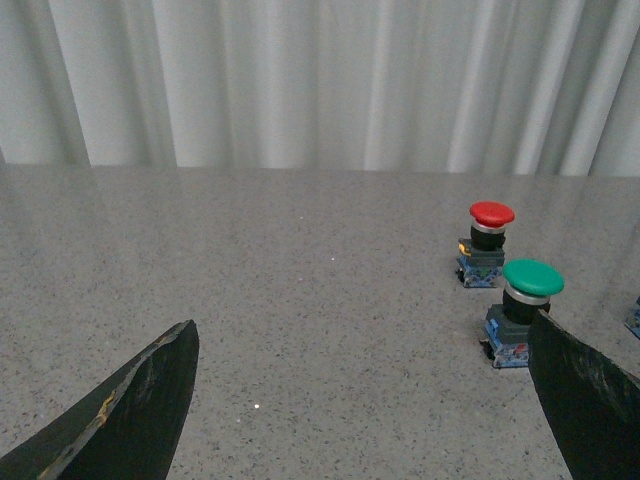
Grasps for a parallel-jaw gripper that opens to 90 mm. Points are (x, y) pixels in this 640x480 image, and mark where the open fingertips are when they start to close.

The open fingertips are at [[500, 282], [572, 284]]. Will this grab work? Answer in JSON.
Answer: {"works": false, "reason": "slips"}

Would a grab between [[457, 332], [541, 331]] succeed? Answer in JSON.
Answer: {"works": false, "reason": "finger_hits_object"}

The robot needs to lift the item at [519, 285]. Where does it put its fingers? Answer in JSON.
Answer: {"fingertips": [[478, 294], [569, 323]]}

